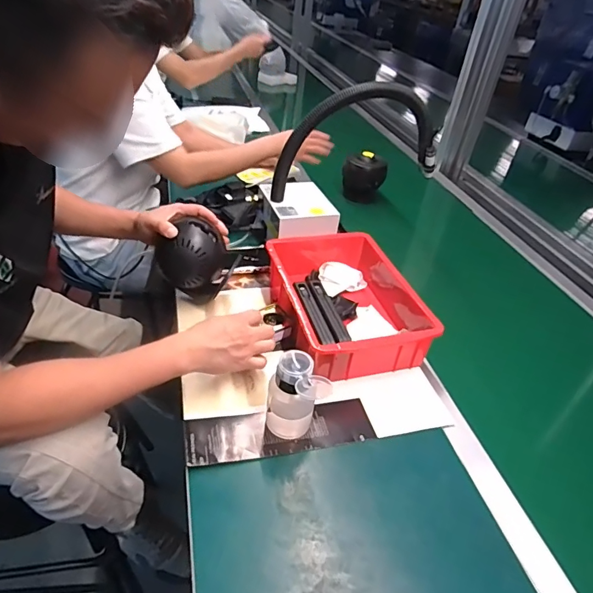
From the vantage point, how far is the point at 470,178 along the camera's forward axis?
4.425 feet

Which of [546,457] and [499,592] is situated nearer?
[499,592]

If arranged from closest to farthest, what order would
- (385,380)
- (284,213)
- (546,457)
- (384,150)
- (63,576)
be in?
1. (385,380)
2. (284,213)
3. (63,576)
4. (546,457)
5. (384,150)

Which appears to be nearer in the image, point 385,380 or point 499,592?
point 499,592

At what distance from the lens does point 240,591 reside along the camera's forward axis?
17.17 inches

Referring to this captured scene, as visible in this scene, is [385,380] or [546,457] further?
[546,457]

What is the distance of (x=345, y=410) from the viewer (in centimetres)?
62.0

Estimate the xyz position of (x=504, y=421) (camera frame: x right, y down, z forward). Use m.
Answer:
(0.592, 0.356, 1.254)

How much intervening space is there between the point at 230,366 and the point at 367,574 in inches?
11.08

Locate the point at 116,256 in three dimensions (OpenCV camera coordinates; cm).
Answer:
(-45.9, -10.3, 112.5)

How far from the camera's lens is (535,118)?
1585 mm

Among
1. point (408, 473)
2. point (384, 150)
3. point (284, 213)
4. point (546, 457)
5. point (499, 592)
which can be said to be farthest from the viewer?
point (384, 150)

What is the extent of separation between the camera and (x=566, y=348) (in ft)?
3.601

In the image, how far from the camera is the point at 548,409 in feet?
3.678

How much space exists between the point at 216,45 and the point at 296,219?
57.05 inches

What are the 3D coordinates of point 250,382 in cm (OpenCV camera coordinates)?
(-6.8, 12.7, 64.6)

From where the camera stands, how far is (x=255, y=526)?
0.488m

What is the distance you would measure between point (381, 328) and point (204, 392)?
1.017ft

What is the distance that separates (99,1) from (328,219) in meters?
0.612

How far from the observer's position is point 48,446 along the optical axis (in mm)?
490

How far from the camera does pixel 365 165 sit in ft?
3.612

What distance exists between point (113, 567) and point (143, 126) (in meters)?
0.938

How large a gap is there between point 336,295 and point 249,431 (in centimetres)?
31.2
